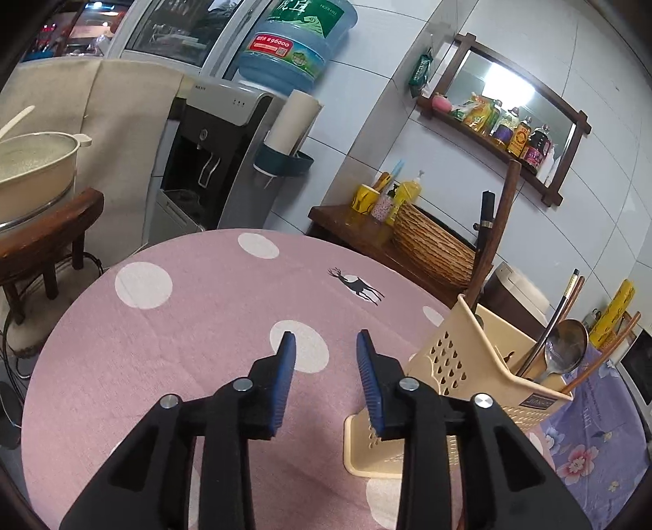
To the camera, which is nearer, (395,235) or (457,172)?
(395,235)

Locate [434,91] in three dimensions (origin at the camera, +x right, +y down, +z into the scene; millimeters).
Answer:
(474, -802, 811)

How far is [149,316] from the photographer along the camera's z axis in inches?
7.49

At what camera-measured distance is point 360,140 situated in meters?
0.711

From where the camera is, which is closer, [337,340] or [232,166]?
[337,340]

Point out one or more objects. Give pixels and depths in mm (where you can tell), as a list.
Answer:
- caddy [485, 367]: 97 mm
- table [196, 318]: 220 mm
- cream pot [29, 163]
- spoon [567, 347]

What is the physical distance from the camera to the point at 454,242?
62.0cm

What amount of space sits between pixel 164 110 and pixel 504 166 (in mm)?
1311

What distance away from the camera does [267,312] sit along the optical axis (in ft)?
0.922

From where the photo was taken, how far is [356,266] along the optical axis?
51.3cm

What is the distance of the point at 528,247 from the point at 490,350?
113.3 centimetres

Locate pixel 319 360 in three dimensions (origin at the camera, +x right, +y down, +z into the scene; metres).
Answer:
(-0.008, 0.093, 0.258)

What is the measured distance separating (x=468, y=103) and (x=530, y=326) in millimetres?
881

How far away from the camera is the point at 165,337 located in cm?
18.4

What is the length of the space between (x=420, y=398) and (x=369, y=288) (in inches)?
15.29

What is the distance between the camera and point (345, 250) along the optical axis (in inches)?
21.75

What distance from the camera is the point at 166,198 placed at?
0.680 meters

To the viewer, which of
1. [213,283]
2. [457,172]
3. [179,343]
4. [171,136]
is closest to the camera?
[179,343]
